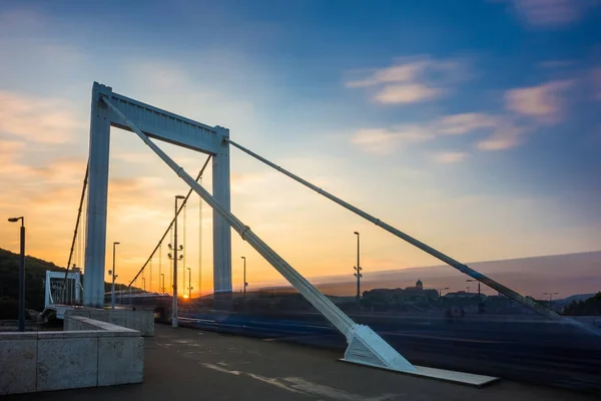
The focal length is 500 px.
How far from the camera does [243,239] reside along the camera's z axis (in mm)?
16156

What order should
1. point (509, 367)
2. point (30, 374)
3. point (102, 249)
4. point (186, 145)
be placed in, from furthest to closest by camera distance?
1. point (186, 145)
2. point (102, 249)
3. point (509, 367)
4. point (30, 374)

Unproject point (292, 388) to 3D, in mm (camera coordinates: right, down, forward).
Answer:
(-142, 3548, 9383)

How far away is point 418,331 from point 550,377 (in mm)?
12879

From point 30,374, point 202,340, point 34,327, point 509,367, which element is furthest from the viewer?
point 34,327

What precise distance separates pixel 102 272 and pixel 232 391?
17.3 metres

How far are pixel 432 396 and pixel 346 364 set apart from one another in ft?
12.7

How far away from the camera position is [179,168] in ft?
66.3

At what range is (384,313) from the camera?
38.4 metres

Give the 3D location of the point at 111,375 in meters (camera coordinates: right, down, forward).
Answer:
(-3.60, 3.33, 9.46)

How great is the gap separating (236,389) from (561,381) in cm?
667

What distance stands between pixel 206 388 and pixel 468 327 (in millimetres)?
21370

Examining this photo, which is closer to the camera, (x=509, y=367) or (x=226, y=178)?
(x=509, y=367)

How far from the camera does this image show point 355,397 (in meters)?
8.60

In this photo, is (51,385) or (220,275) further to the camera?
(220,275)

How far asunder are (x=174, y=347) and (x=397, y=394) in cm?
993

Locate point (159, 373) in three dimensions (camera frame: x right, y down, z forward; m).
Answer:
(-3.13, 3.84, 11.05)

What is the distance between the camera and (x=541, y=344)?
60.5ft

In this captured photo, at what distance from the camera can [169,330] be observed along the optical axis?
24.9 metres

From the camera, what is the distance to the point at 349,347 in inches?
504

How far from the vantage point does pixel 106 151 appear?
82.0ft

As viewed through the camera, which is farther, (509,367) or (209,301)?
(209,301)

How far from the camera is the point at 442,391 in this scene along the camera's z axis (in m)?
9.22
